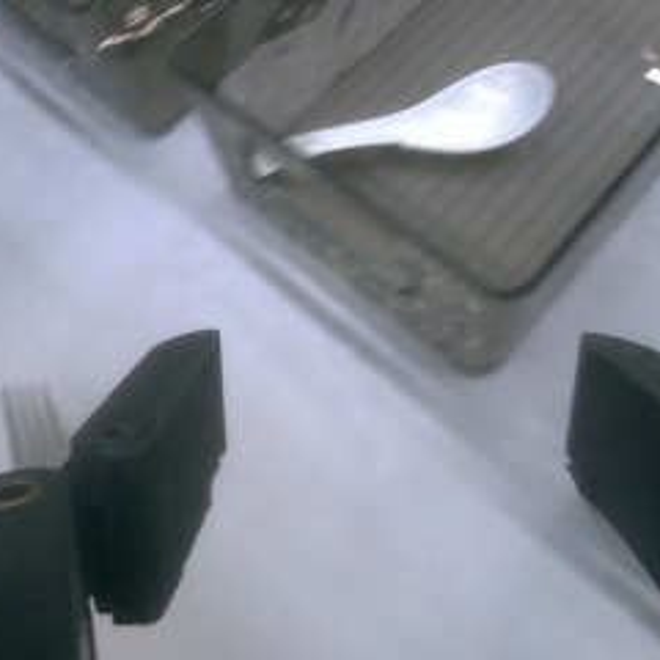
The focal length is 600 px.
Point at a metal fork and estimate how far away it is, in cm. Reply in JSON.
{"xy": [37, 438], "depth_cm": 24.5}
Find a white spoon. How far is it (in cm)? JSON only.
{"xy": [490, 105], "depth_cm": 26.0}
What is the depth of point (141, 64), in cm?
26.0
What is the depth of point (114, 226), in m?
0.280
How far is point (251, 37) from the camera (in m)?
0.237
